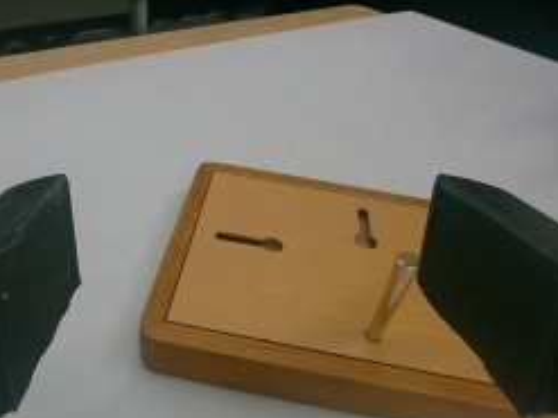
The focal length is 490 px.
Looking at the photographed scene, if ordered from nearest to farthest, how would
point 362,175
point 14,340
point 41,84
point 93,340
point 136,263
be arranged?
point 14,340 < point 93,340 < point 136,263 < point 362,175 < point 41,84

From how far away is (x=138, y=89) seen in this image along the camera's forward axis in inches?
14.56

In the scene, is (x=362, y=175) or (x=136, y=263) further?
(x=362, y=175)

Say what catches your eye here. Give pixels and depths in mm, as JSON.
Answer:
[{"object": "brass pin", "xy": [391, 297], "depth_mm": 177}]

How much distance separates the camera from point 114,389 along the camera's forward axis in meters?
0.169

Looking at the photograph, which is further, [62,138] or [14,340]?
[62,138]

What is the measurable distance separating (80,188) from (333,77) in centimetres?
26.5

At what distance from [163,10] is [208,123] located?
69.38 inches

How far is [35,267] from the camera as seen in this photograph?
8.0 cm

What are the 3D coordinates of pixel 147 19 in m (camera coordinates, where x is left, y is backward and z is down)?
(0.507, -1.871, -0.731)

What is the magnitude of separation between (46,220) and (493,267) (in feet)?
0.271

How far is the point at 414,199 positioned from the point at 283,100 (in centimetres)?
16.1

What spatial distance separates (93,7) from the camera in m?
1.712

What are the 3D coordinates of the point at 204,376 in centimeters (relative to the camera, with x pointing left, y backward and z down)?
(2.8, -17.6, 6.2)

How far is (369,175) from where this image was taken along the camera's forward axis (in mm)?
323

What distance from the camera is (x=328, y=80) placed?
43.9 cm

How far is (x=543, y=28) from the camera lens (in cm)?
90.4

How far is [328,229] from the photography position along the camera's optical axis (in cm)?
23.7
